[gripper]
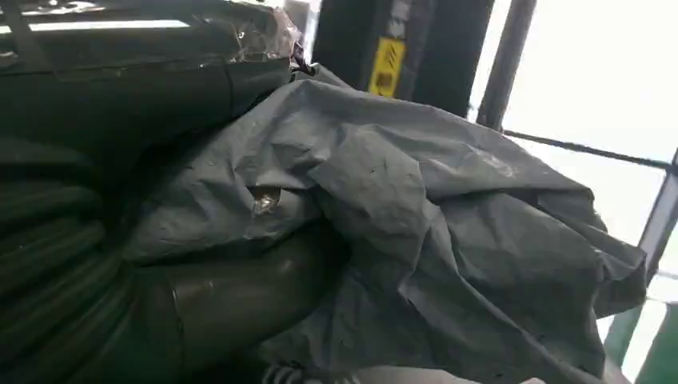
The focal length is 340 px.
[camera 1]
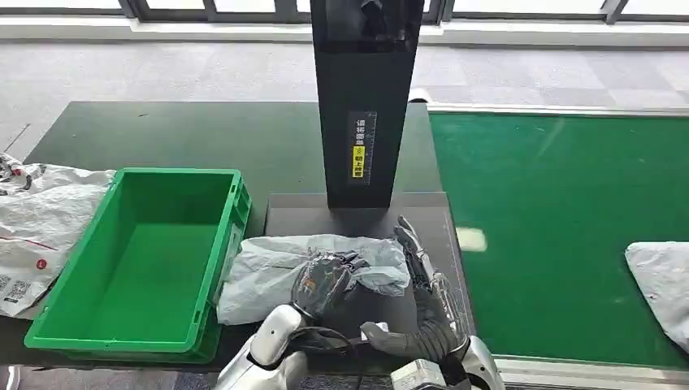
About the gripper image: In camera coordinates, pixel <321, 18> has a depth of 12.0 inches.
